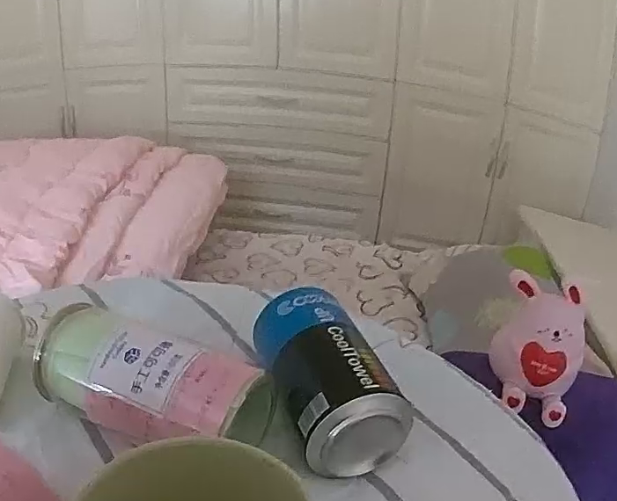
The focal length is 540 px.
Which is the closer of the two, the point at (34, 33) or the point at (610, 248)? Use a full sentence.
In the depth comparison of the point at (34, 33) and the point at (610, 248), the closer one is the point at (610, 248).
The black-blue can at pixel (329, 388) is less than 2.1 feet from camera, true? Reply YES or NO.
YES
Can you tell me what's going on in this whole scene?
A striped white surface in the foreground holds a few containers, including two lying on their sides. Behind it are a bed with a puffy pink quilt and heart-patterned bedding, and a wall of white cupboards and drawers. A pink toy sits on something purple off to the right.
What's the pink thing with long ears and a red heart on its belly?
A toy animal, perhaps a rabbit
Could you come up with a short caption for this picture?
Containers and a cheerful plush toy gathered beside a bed in a pale bedroom.
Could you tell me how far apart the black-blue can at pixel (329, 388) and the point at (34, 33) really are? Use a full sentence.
The distance separating the black-blue can at pixel (329, 388) and the point at (34, 33) is roughly 6.6 feet.
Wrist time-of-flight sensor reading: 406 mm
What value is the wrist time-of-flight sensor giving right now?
The wrist time-of-flight sensor reads 406 mm.
